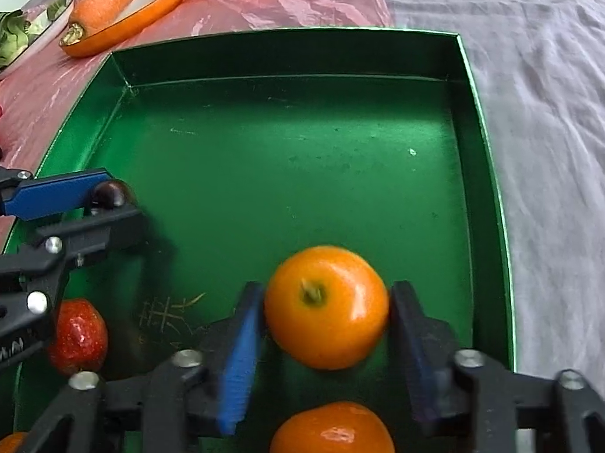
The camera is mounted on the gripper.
**Question:** which way does the red strawberry seen at column 77, row 336 need to move to get to the orange seen at column 326, row 307? left or right?
**Answer:** right

**Question:** Is the orange seen at column 326, row 307 less wide than 2 inches?
**Answer:** Yes

